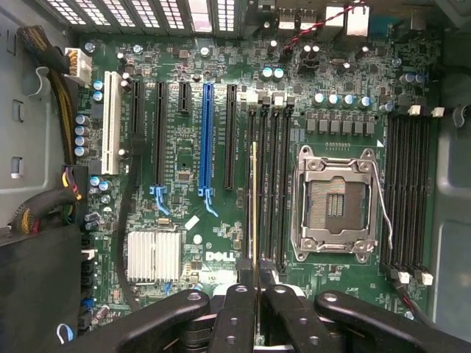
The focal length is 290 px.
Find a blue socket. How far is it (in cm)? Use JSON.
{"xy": [207, 135], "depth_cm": 25.0}
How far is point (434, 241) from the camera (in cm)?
25.7
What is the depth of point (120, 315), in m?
0.26
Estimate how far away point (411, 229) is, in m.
0.26
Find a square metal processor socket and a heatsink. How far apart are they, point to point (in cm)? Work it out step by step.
Square metal processor socket: pixel (335, 202), depth ≈ 25.6 cm
Heatsink: pixel (153, 256), depth ≈ 25.2 cm
Gap in the image plane ≈ 16.6 cm
Depth gap = 25.6 - 25.2 = 0.4 cm
Distance = √(gap in the image plane² + depth gap²) = √(16.6² + 0.4²) = 16.6 cm
